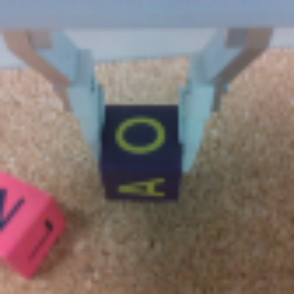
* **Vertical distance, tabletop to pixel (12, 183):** 36 mm
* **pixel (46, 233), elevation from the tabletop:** 18 mm
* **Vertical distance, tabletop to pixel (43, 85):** 0 mm
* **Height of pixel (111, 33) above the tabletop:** 16 mm
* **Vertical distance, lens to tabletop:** 197 mm
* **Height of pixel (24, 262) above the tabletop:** 19 mm
